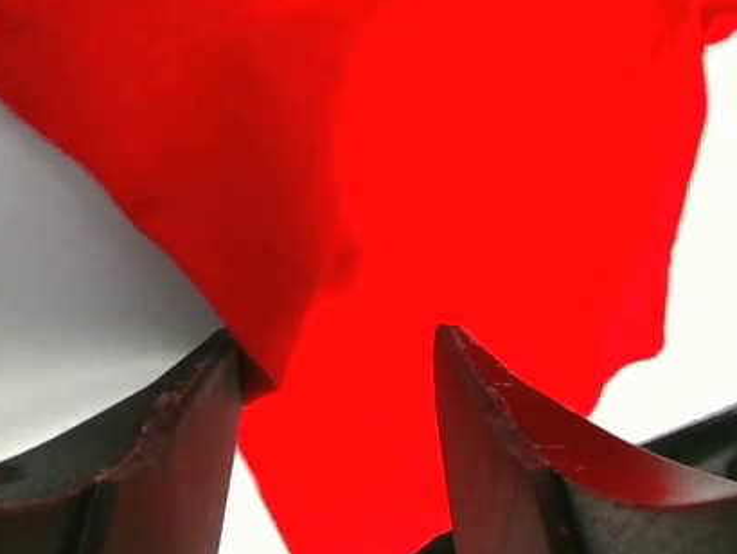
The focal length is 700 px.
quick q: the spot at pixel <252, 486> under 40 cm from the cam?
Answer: yep
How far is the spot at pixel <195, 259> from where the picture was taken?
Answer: 13.4 cm
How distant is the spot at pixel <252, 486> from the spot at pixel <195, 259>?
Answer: 7.5 cm
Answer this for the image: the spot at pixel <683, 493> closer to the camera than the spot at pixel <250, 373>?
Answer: yep
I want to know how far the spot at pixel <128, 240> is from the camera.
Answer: 12.9 cm
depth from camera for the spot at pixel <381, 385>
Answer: 18.8 cm
